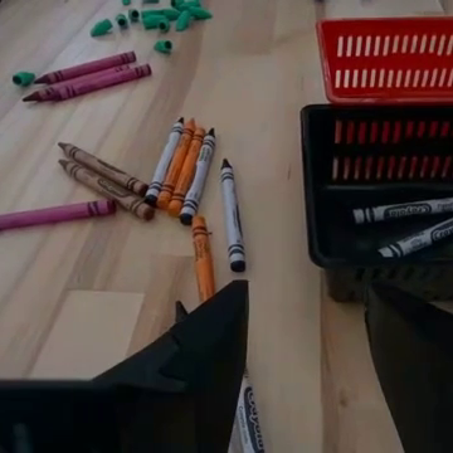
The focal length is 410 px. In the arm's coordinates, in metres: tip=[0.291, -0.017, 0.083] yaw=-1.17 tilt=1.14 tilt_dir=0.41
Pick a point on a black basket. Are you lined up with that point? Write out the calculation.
Black basket: pixel (441, 267)
Going straight down, the gripper lands at: (305, 424)
Error right in the image ~ 0.057 m
Error up in the image ~ 0.044 m
Image right, in the arm's axes = (cos(yaw), sin(yaw)) = (cos(-1.17), sin(-1.17)) = (0.390, -0.921)
Image up, in the arm's axes = (-sin(yaw), cos(yaw)) = (0.921, 0.390)
Move = error right * image right + error up * image up = 0.057 * (0.390, -0.921) + 0.044 * (0.921, 0.390) = (0.063, -0.035) m
Target = tip + move = (0.291, -0.017) + (0.063, -0.035) = (0.354, -0.052) m
Length of the move = sqrt(0.063**2 + (-0.035)**2) = 0.072 m
Lined up (within 0.02 m)? 0.072 >= 0.02, so no
